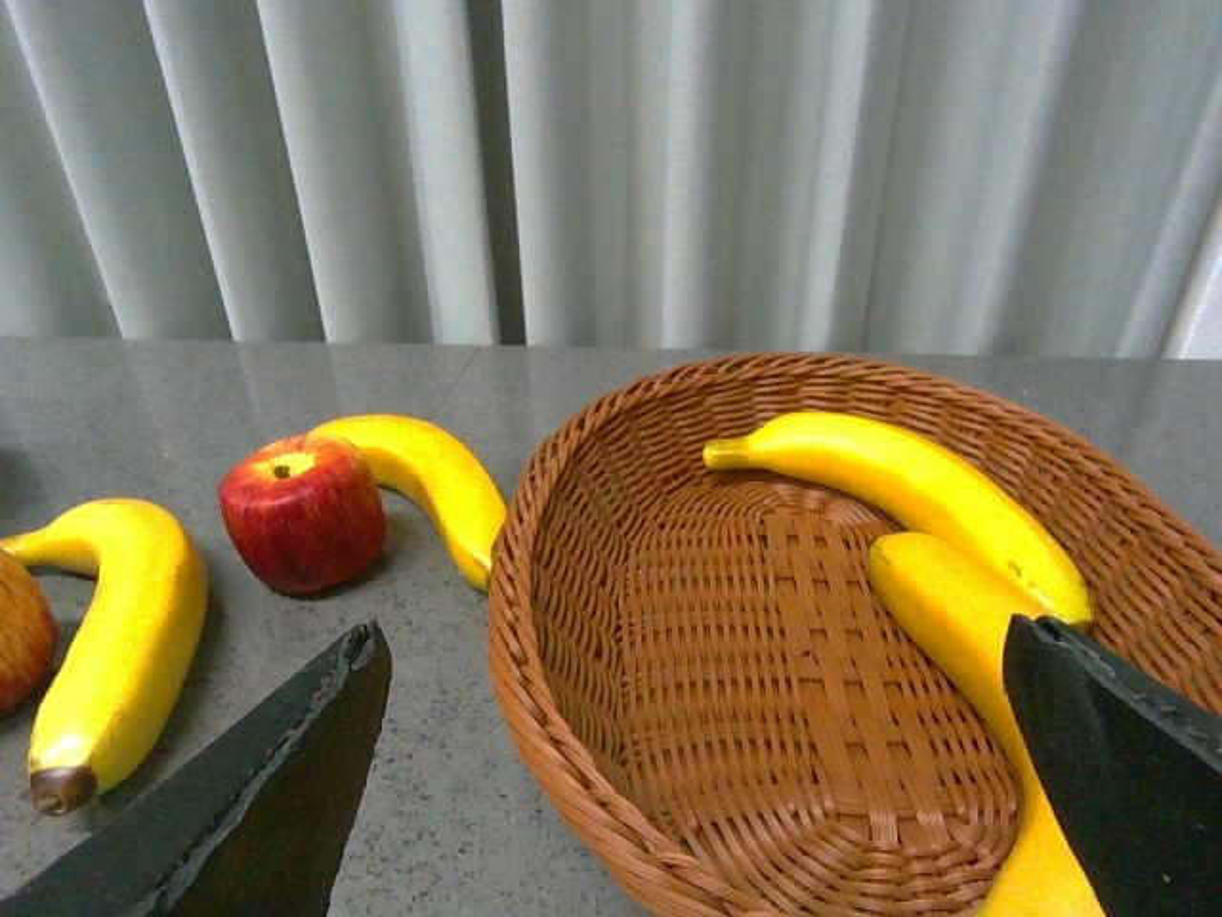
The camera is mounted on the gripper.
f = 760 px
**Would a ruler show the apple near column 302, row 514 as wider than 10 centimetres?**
No.

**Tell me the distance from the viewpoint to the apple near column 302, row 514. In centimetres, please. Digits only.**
32.4

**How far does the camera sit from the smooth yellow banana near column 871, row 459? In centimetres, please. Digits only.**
36.7

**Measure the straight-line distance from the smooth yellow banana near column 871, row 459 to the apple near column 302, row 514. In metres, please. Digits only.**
0.262

